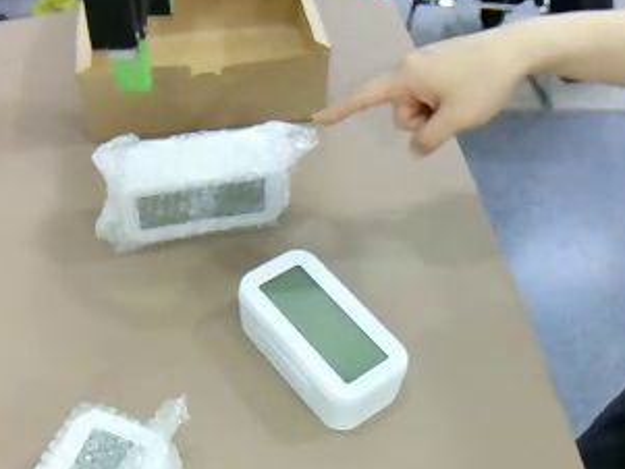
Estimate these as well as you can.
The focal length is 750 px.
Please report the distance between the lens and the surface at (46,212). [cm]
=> 67.9 centimetres
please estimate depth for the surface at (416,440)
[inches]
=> 21.2 inches
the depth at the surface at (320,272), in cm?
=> 58.4 centimetres
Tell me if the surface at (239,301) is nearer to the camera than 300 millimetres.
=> no
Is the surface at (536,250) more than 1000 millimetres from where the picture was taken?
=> yes
